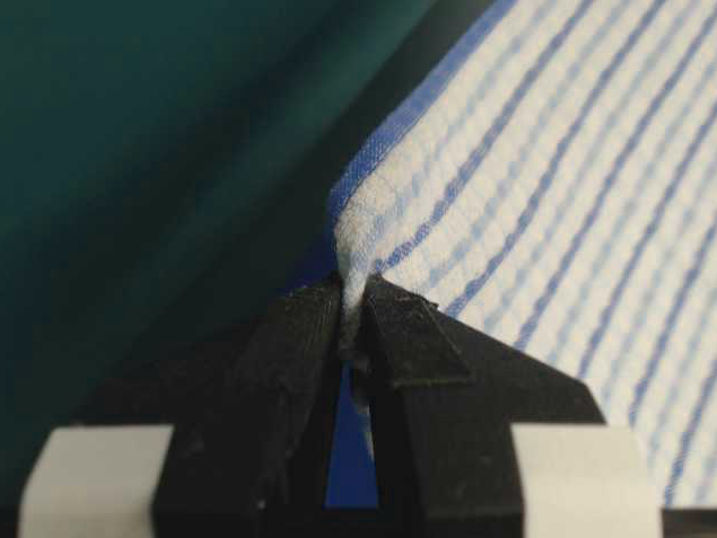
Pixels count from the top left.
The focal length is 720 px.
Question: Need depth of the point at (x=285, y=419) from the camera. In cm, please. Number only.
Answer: 9.1

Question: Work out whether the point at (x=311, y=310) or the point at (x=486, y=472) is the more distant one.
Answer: point at (x=311, y=310)

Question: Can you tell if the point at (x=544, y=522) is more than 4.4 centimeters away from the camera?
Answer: yes

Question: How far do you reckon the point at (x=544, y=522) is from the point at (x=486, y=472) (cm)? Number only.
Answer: 1.1

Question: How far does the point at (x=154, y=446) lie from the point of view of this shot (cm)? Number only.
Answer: 8.3

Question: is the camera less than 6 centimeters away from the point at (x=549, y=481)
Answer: no

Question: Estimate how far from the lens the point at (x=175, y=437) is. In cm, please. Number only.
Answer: 8.8

